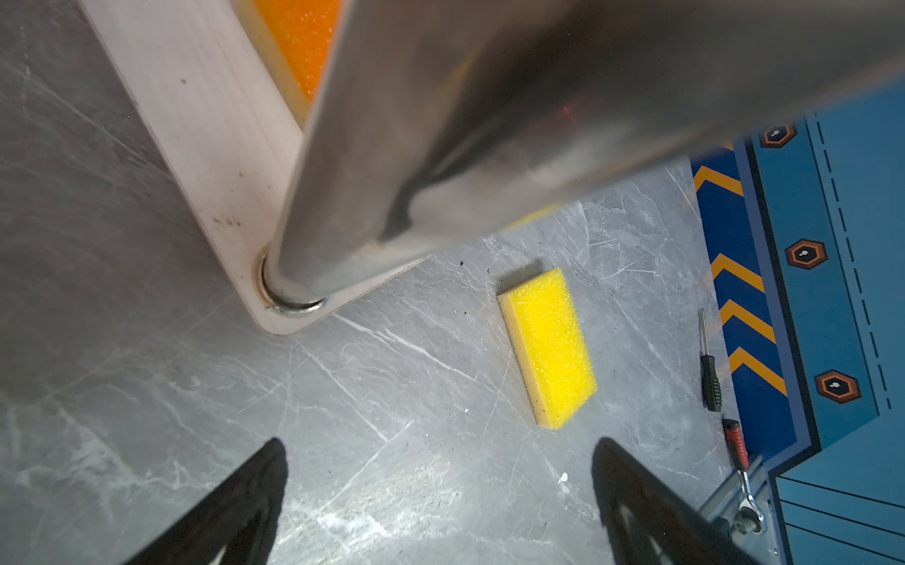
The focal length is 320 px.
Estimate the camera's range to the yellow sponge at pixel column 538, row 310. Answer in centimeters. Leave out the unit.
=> 28.2
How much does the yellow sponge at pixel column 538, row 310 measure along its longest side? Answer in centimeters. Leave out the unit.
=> 11.9
